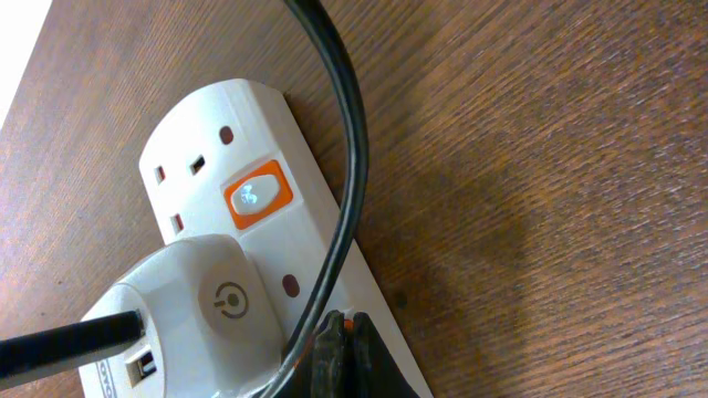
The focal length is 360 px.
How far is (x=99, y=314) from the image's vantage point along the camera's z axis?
0.10 metres

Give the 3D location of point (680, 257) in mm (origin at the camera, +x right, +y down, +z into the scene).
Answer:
(74, 13, 79)

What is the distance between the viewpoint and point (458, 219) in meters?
0.11

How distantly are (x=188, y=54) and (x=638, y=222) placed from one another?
192mm

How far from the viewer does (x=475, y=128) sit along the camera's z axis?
103mm

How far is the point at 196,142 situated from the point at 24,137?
28.3 centimetres

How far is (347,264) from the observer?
0.359ft

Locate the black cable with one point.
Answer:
(355, 170)

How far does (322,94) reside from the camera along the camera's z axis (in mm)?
132

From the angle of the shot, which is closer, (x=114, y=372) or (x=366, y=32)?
(x=114, y=372)

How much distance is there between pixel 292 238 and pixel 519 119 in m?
0.07

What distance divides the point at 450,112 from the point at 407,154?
18 millimetres

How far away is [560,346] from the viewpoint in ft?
0.30

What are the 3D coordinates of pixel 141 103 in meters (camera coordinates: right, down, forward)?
(-0.118, -0.053, 0.201)

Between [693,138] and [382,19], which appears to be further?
[382,19]

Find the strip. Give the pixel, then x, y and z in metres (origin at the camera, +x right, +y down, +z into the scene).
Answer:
(277, 122), at (-0.025, -0.026, 0.123)

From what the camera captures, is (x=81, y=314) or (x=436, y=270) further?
(x=81, y=314)

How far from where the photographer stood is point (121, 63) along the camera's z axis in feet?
0.70

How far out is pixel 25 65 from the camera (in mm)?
297

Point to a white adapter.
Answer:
[210,310]
